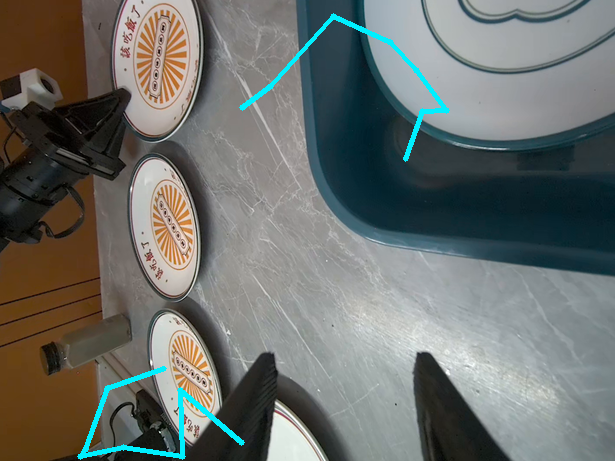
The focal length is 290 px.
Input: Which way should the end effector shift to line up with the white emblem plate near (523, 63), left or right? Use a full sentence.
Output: The lateral correction needed for the white emblem plate near (523, 63) is to the right.
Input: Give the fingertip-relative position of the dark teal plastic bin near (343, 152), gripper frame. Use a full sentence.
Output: Your fingertips get to the dark teal plastic bin near (343, 152) if you move the hand 0.2 cm to the right, 3.4 cm up and 10.5 cm forward.
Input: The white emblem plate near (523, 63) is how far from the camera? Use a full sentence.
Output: The white emblem plate near (523, 63) appears at a camera distance of 15.2 cm.
